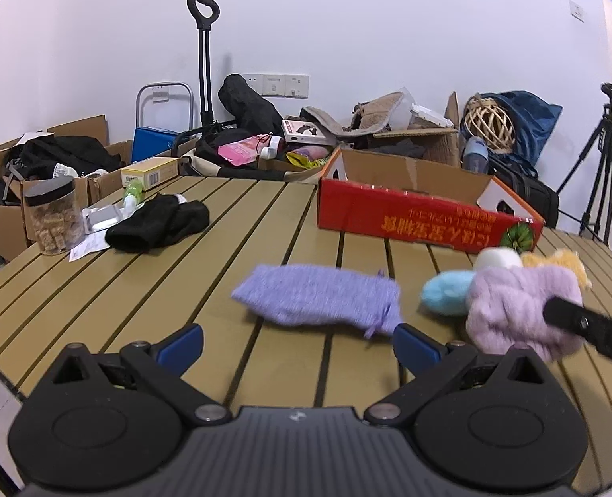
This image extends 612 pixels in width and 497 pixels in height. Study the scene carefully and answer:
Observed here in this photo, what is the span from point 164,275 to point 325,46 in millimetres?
1015

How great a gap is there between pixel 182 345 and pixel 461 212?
1.166ft

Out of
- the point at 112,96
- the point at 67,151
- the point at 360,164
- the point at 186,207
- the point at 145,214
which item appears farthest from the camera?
the point at 112,96

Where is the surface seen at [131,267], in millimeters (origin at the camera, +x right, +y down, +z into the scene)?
(-202, 21, 304)

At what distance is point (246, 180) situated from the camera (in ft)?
1.943

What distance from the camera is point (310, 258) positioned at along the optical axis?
1.132ft

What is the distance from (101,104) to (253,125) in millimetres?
894

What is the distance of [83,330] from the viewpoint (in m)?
0.210

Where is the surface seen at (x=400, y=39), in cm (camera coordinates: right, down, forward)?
(35.0, -76.7, 85.3)

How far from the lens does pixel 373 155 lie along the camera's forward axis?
561mm

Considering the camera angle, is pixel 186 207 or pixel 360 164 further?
pixel 360 164

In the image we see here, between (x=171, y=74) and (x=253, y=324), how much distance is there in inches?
48.33

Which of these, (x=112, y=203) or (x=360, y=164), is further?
(x=360, y=164)

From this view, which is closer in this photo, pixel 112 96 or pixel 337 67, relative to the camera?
pixel 337 67

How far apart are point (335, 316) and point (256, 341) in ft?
0.222

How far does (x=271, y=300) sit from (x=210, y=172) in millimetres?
563

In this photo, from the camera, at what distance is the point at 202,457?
0.139 feet

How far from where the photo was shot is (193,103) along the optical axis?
3.412ft

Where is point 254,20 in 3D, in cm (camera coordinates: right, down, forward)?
(-19.3, -87.9, 88.6)

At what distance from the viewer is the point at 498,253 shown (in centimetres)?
25.9

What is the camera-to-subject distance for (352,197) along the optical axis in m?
0.375

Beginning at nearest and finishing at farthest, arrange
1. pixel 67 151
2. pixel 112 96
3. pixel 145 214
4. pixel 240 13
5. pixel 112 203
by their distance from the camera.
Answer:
pixel 145 214, pixel 112 203, pixel 67 151, pixel 240 13, pixel 112 96

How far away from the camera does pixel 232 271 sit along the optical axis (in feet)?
1.023
